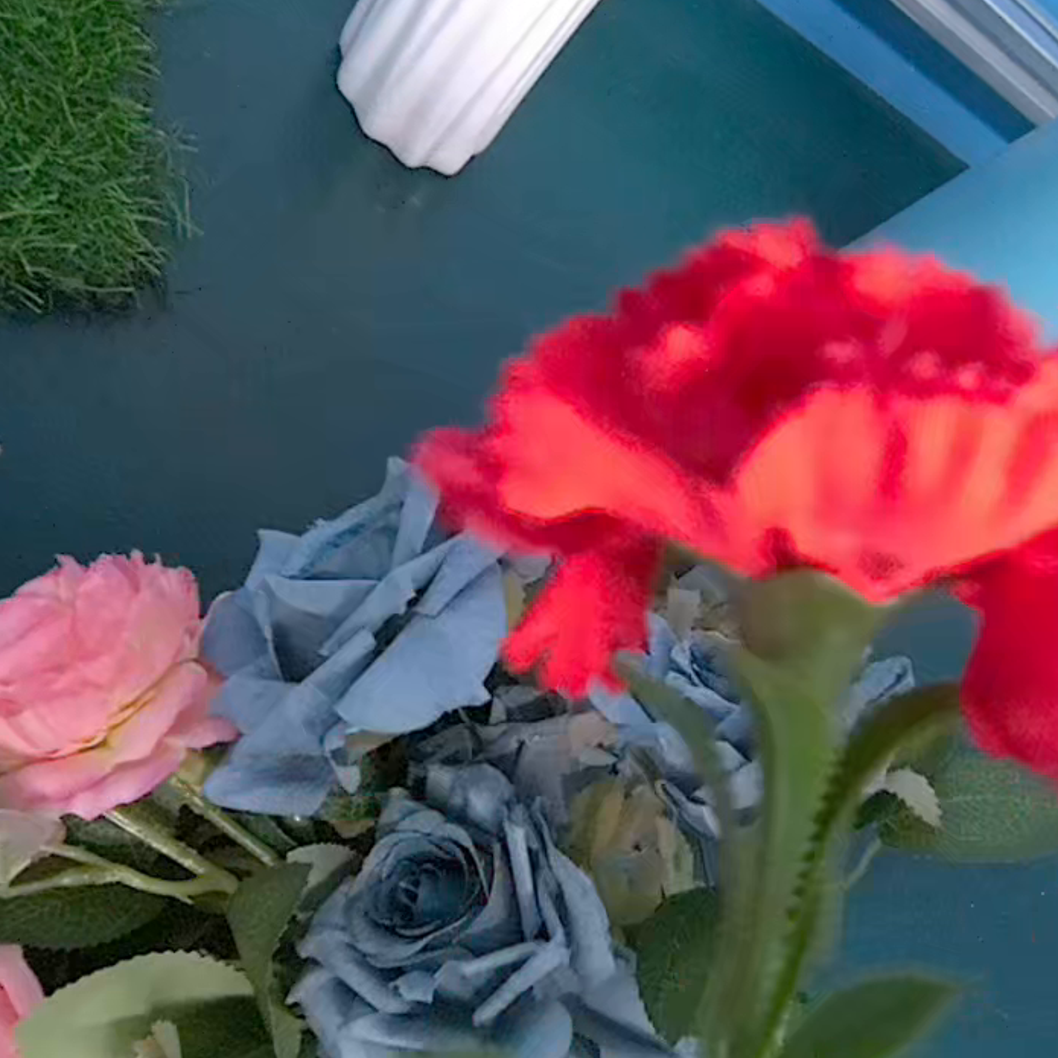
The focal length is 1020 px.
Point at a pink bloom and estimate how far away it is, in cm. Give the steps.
Location: (73, 688)
Opposite edges: (20, 589), (150, 788)
Apparent size = √((150 - 20)² + (788 - 589)²) = 238 px
True size ≈ 4.8 cm
Distance from the camera = focal length × true size / apparent size = 1020 × 4.8 / 238 = 20.6 cm
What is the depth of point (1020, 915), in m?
0.49
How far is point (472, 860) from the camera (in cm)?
23.2
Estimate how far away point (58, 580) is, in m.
0.22
